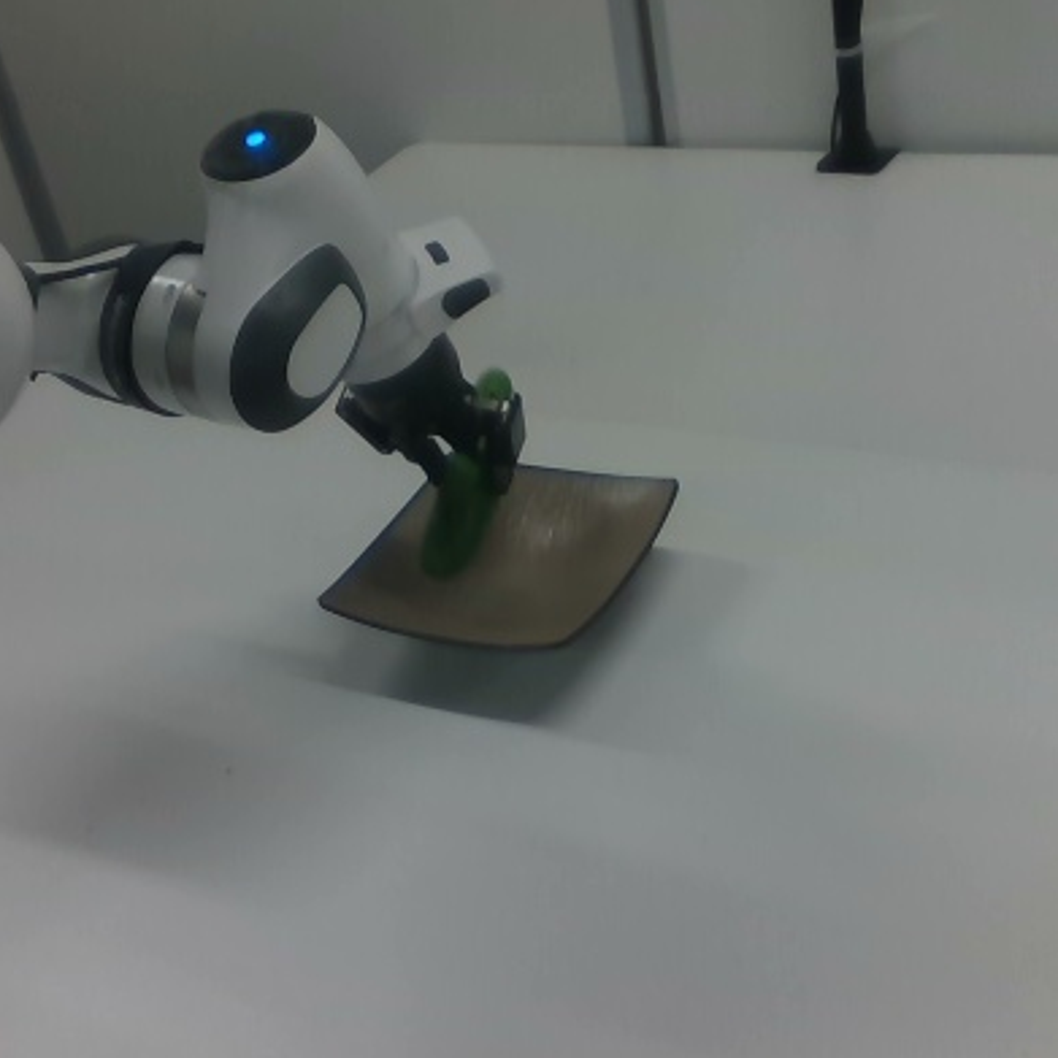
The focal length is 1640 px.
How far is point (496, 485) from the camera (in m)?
1.178
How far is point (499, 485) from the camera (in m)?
1.179
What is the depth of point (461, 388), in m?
1.097
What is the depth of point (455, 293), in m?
1.027
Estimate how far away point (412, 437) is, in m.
1.150
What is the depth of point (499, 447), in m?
1.124
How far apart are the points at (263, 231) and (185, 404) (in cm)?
11.0
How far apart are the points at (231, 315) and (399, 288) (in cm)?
13.5
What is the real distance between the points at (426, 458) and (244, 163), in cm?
33.0
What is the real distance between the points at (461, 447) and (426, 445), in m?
0.064
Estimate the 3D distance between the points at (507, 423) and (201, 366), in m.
0.254
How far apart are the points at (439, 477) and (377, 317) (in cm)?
23.0
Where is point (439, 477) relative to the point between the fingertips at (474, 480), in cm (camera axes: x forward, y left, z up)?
0.3, 2.6, 0.2
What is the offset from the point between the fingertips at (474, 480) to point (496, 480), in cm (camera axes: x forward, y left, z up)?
-3.3, -1.6, 0.0
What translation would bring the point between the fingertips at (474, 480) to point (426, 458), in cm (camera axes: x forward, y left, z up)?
-1.7, 3.5, 1.5
